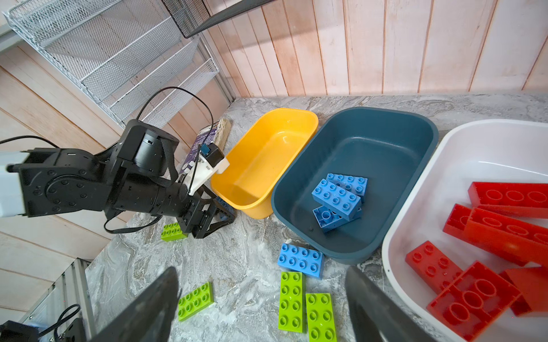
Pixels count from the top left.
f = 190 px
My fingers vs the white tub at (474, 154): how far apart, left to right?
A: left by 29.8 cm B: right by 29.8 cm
B
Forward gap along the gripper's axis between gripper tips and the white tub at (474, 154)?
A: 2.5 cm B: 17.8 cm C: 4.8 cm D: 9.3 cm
B
